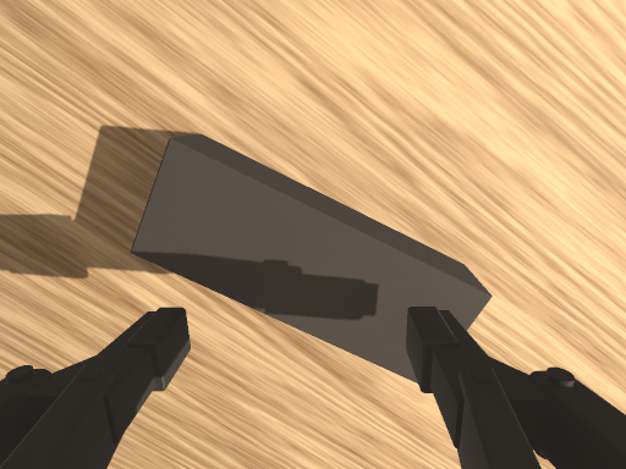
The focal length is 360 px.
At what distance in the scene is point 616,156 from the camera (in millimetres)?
126

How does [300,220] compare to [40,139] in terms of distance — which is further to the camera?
[40,139]

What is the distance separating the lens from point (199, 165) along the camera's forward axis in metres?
0.107

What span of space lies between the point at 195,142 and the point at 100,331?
103 mm

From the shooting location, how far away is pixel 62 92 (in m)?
0.129

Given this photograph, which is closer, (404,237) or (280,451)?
(404,237)

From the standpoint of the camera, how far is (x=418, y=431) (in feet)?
0.553

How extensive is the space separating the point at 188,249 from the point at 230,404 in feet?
0.305

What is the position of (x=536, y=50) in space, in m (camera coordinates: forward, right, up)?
(0.117, 0.073, 0.060)

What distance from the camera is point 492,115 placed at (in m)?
0.124

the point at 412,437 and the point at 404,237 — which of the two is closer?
the point at 404,237

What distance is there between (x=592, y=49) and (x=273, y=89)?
0.344 feet

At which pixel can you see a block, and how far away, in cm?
(296, 253), 11.4 cm

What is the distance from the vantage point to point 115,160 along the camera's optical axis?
0.446 feet

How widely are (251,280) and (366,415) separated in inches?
3.80

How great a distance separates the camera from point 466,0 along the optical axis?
114mm

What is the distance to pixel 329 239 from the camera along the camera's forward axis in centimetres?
11.2

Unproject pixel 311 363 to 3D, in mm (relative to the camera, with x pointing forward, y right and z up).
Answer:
(160, -1, -57)
